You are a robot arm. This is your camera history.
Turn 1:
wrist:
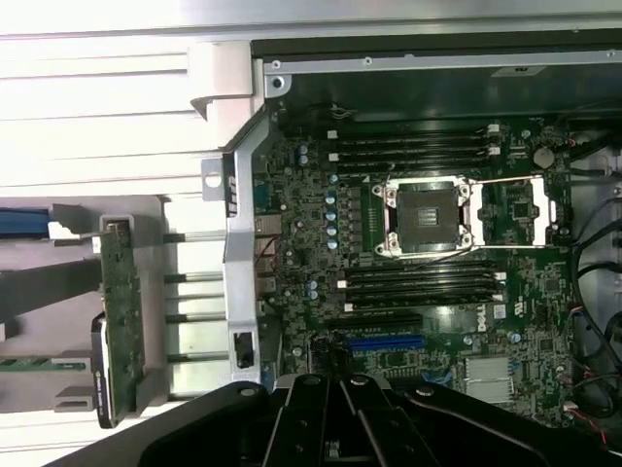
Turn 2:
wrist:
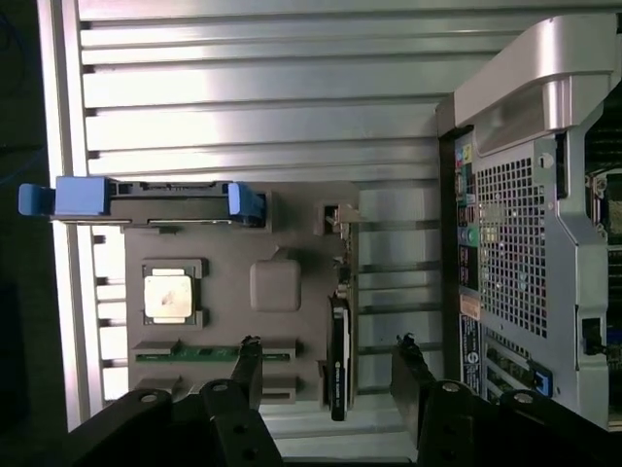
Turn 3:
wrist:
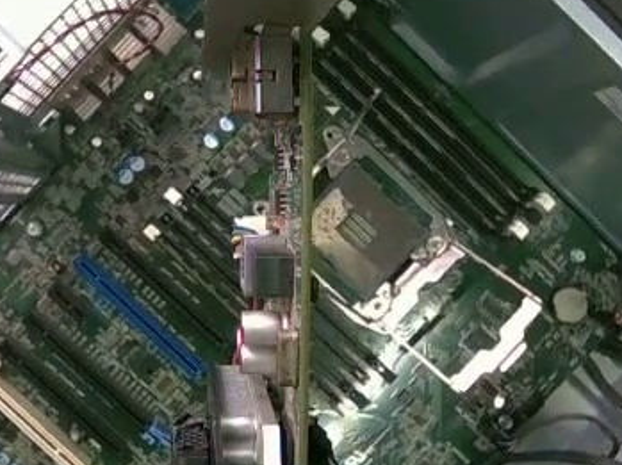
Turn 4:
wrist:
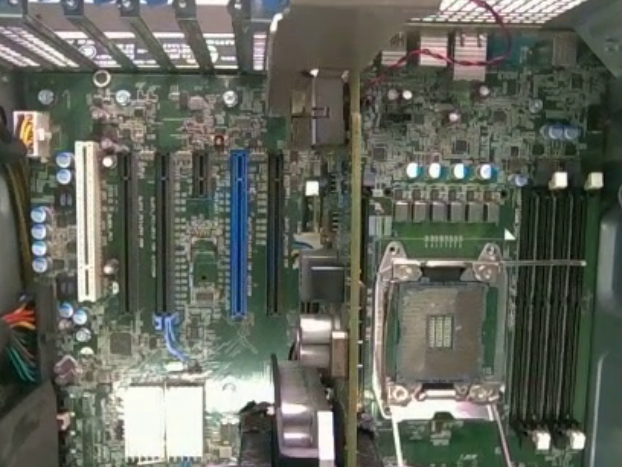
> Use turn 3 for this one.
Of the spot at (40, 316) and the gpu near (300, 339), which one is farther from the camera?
the spot at (40, 316)
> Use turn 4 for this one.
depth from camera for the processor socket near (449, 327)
approximately 34.7 centimetres
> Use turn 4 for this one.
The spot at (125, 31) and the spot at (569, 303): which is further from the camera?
the spot at (569, 303)
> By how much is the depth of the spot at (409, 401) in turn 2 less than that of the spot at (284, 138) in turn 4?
21.4 centimetres
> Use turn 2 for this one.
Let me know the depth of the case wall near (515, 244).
approximately 25.6 centimetres
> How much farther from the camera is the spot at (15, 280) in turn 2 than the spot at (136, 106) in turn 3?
86.0 centimetres
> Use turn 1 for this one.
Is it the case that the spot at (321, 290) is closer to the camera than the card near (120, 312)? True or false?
false
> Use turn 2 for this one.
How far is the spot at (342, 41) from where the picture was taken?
approximately 35.6 centimetres
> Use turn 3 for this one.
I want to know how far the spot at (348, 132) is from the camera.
approximately 38.7 centimetres
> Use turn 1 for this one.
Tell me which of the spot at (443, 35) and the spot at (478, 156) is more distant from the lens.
the spot at (478, 156)
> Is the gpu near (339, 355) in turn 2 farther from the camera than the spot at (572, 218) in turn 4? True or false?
false
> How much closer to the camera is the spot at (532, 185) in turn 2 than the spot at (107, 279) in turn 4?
9.3 centimetres
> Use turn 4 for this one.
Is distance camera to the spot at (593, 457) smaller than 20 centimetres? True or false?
false
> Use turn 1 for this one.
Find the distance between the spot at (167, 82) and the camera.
approximately 36.6 centimetres
